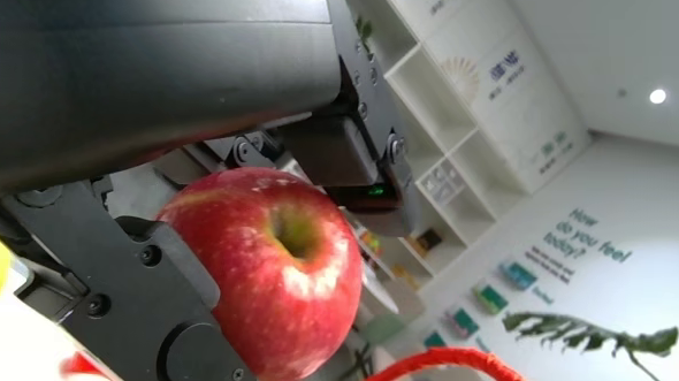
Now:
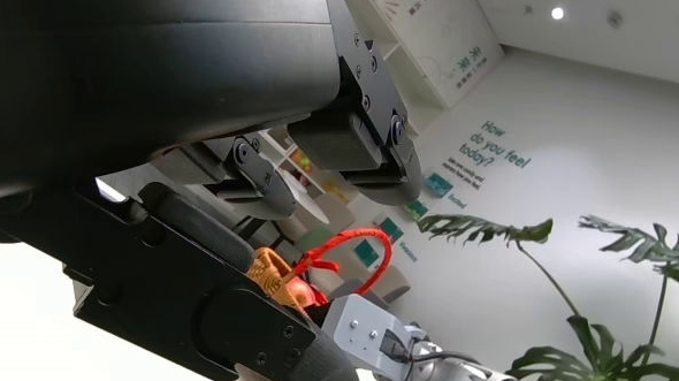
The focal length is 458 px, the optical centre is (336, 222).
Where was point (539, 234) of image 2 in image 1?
[660, 345]
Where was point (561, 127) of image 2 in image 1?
[666, 217]
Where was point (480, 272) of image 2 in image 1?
out of view
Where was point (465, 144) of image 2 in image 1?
[550, 233]
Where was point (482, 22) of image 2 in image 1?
[568, 107]
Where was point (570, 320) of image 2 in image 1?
out of view
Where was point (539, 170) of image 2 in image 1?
[639, 265]
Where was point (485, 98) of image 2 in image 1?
[572, 184]
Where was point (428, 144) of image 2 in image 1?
[508, 231]
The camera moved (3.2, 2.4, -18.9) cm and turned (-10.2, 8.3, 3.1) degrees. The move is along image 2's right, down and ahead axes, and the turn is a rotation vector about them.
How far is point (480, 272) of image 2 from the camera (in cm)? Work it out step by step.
In image 1: out of view, so can't triangulate
Depth ≈ 308.8 cm
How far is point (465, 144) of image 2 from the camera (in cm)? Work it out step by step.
In image 1: (550, 233)
Lens distortion: small
With the camera's turn undone = (550, 233) rotated by (10.2, -8.3, -3.1) degrees = (474, 143)
Disparity in x = 474 − 465 = 9 px, too small to triangulate
Depth ≈ 380.7 cm
